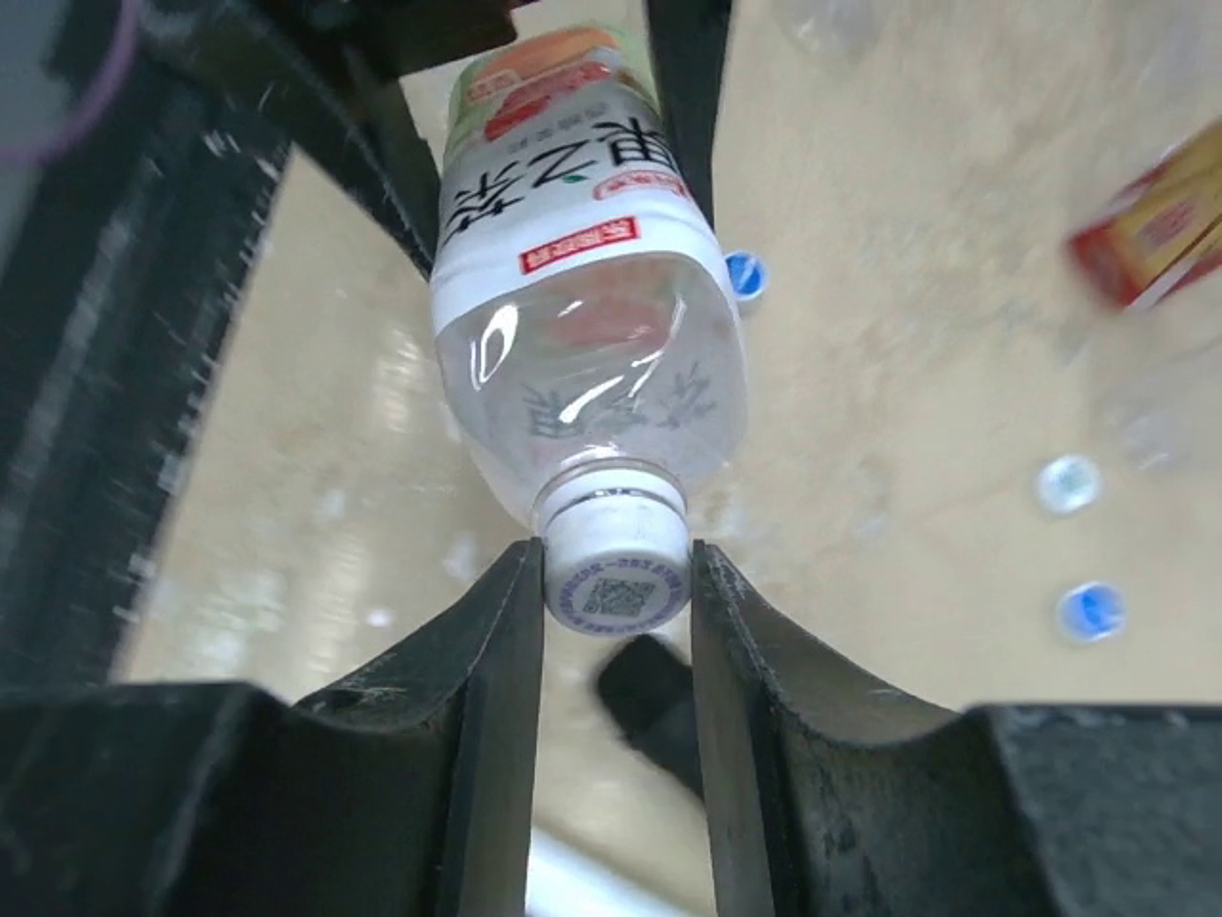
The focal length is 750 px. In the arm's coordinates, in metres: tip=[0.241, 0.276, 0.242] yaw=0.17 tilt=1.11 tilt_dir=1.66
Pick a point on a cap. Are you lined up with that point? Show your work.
Cap: at (617, 543)
Where the gripper would land if lowered straight down: (554, 609)
Offset right in the image: about -0.002 m
Offset up in the image: about 0.002 m
Image right, in the arm's axes = (cos(yaw), sin(yaw)) = (cos(0.17), sin(0.17)) = (0.986, 0.169)
Image up, in the arm's axes = (-sin(yaw), cos(yaw)) = (-0.169, 0.986)
Move = offset right * image right + offset up * image up = -0.002 * (0.986, 0.169) + 0.002 * (-0.169, 0.986) = (-0.002, 0.002) m
Target = tip + move = (0.241, 0.276) + (-0.002, 0.002) = (0.239, 0.278) m
Distance to move = sqrt((-0.002)^2 + 0.002^2) = 0.003 m
Lined up (within 0.02 m)? 0.003 < 0.02, so yes
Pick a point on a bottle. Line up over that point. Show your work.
Bottle: at (587, 329)
Where the gripper would land if lowered straight down: (554, 609)
Offset right in the image: about -0.007 m (as if seen from straight overhead; perspective puts the point's pixel right of the landing spot)
Offset up in the image: about 0.049 m
Image right, in the arm's axes = (cos(yaw), sin(yaw)) = (cos(0.17), sin(0.17)) = (0.986, 0.169)
Image up, in the arm's axes = (-sin(yaw), cos(yaw)) = (-0.169, 0.986)
Move = offset right * image right + offset up * image up = -0.007 * (0.986, 0.169) + 0.049 * (-0.169, 0.986) = (-0.015, 0.047) m
Target = tip + move = (0.241, 0.276) + (-0.015, 0.047) = (0.226, 0.323) m
Distance to move = sqrt((-0.015)^2 + 0.047^2) = 0.049 m
Lined up before the move (within 0.02 m)? 0.049 >= 0.02, so no
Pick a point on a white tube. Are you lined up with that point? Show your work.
White tube: at (569, 883)
Where the gripper would land if lowered straight down: (554, 609)
Offset right in the image: about -0.015 m
Offset up in the image: about -0.038 m
Image right, in the arm's axes = (cos(yaw), sin(yaw)) = (cos(0.17), sin(0.17)) = (0.986, 0.169)
Image up, in the arm's axes = (-sin(yaw), cos(yaw)) = (-0.169, 0.986)
Move = offset right * image right + offset up * image up = -0.015 * (0.986, 0.169) + (-0.038) * (-0.169, 0.986) = (-0.008, -0.040) m
Target = tip + move = (0.241, 0.276) + (-0.008, -0.040) = (0.233, 0.236) m
Distance to move = sqrt((-0.008)^2 + (-0.040)^2) = 0.041 m
Lined up (within 0.02 m)? 0.041 >= 0.02, so no
